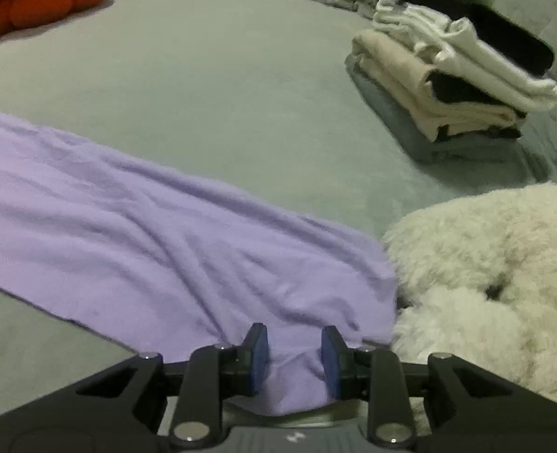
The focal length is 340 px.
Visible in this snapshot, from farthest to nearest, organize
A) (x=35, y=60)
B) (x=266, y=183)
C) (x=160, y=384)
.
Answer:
(x=35, y=60) → (x=266, y=183) → (x=160, y=384)

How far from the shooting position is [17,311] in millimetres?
147

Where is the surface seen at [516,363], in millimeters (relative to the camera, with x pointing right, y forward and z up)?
(129, 142, -73)

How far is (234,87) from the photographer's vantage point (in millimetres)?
350

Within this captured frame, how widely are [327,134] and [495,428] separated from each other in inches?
11.88

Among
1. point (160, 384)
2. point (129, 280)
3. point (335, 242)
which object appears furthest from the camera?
point (335, 242)

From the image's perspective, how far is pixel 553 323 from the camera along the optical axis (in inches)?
5.53

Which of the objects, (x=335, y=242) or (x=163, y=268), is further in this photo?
(x=335, y=242)

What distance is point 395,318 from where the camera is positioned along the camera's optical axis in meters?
0.179

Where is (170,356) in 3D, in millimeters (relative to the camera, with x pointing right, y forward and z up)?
(-53, 153, -62)

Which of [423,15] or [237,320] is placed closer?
[237,320]

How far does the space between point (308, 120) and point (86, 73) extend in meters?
0.271

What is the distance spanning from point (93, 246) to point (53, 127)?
165 millimetres

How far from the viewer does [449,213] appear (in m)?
0.208

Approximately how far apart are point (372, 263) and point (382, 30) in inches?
11.68

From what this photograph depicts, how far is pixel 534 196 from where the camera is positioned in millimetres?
199

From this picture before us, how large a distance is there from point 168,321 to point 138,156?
0.143 meters

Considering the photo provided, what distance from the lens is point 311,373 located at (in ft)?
0.475

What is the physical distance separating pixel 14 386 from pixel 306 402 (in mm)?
149

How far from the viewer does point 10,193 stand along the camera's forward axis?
0.189 m

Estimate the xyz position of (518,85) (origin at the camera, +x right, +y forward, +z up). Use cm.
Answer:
(23.4, 25.8, 14.5)

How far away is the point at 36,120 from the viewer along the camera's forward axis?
26.2 centimetres

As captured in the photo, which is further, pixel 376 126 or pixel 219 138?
pixel 376 126
